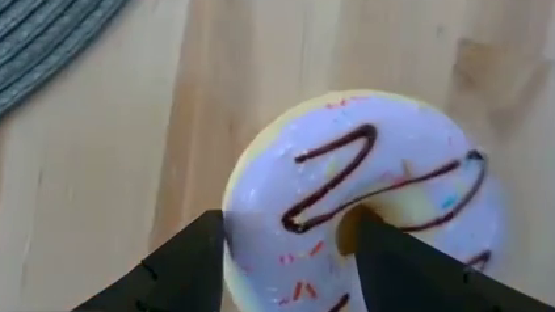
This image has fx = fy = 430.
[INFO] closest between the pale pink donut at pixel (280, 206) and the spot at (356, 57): pale pink donut at pixel (280, 206)
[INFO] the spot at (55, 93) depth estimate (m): 0.110
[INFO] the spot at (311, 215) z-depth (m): 0.109
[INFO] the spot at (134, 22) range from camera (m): 0.113
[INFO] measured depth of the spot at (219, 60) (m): 0.120
